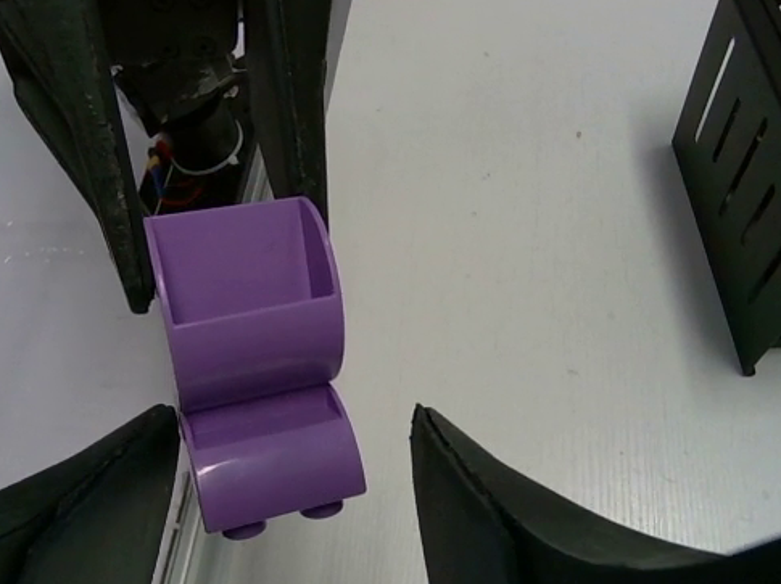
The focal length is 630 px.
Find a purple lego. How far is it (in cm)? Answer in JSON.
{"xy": [247, 277], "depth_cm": 12.5}
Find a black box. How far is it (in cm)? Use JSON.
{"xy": [756, 137], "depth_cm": 33.4}
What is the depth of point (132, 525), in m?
0.109
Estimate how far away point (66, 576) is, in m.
0.081
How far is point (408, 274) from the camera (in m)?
0.465
